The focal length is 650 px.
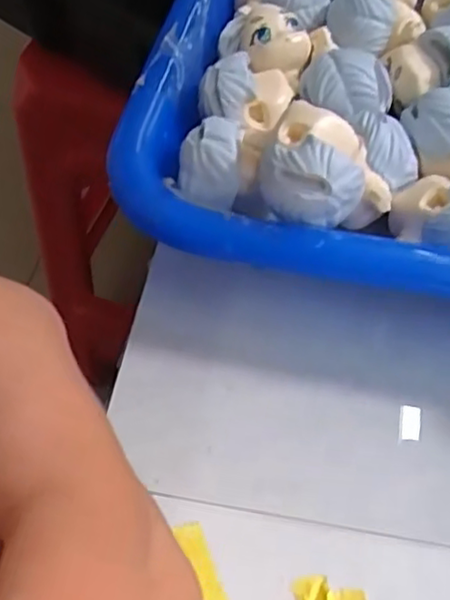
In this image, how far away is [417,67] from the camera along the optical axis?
0.583 feet

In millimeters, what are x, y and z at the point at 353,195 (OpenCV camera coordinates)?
(28, -23, 142)

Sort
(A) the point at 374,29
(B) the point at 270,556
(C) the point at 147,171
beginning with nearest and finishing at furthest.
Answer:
1. (B) the point at 270,556
2. (C) the point at 147,171
3. (A) the point at 374,29

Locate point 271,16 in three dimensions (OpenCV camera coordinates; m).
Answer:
(0.012, -0.075, 0.178)

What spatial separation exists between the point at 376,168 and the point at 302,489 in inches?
3.03

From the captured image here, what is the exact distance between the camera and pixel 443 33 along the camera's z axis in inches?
6.92

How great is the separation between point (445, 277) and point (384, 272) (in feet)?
0.043

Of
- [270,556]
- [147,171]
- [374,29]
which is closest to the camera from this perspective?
[270,556]

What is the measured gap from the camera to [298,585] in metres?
0.129

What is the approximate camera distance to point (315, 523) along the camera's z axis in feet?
0.450

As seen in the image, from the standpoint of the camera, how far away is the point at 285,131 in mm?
143

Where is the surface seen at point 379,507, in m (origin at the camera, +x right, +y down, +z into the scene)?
(0.034, 0.046, 0.140)

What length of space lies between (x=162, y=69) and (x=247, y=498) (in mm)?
109

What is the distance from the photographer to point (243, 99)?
0.164 metres

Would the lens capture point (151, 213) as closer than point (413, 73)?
Yes

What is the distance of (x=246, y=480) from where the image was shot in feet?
0.467

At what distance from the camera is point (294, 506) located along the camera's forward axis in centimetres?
14.0

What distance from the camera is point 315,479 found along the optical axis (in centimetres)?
14.3

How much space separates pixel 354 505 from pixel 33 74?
591 mm

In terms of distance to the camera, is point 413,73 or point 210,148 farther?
point 413,73

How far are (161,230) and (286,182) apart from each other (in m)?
0.030

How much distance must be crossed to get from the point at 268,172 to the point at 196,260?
0.025 metres

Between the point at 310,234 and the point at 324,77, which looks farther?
the point at 324,77
